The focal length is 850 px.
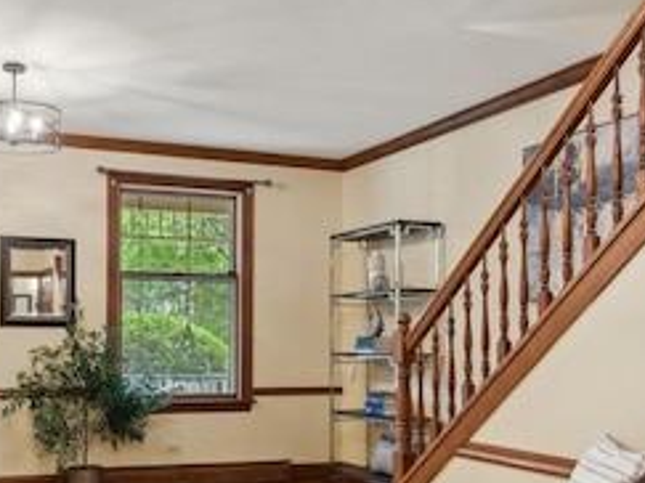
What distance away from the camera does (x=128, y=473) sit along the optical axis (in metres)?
6.14

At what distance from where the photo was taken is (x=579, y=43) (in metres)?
4.73

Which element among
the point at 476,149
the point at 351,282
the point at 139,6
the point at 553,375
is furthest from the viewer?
the point at 351,282

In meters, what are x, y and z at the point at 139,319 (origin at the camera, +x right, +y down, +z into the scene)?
(-1.44, 0.62, 6.49)

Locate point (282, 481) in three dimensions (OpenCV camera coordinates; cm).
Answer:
(-33, 197, 679)

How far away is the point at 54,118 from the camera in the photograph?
5522mm

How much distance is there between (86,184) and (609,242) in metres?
4.38

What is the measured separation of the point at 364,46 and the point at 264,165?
8.18 feet

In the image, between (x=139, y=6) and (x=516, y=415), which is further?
(x=139, y=6)

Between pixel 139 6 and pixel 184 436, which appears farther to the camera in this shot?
pixel 184 436

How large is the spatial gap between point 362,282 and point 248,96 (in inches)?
83.7

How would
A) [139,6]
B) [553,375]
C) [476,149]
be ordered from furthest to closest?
[476,149] > [139,6] > [553,375]

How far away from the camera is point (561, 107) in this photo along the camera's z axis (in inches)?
205

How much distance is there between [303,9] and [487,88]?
5.70 feet

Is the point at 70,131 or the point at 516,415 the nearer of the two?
the point at 516,415

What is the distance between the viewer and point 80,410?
19.5 feet

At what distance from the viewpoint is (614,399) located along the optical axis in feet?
9.35

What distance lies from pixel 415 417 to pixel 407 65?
237 cm

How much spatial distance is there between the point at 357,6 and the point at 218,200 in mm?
3091

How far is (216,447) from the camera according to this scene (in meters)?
6.58

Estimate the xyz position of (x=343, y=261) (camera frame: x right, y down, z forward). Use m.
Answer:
(0.15, 0.19, 7.18)

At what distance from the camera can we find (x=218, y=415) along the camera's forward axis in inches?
261

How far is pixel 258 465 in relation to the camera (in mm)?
6718
